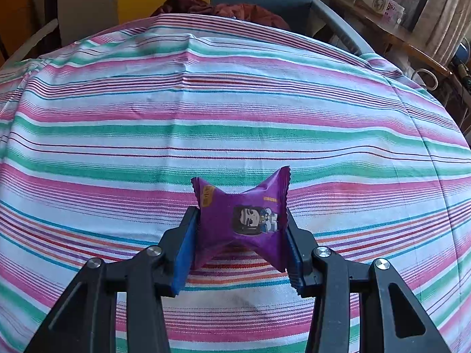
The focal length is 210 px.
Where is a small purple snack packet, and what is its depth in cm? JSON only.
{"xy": [250, 218], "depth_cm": 9.4}
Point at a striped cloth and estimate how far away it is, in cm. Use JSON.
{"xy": [95, 135], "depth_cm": 16.4}
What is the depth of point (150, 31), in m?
0.26
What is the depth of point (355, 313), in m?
0.10
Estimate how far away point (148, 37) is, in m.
0.25
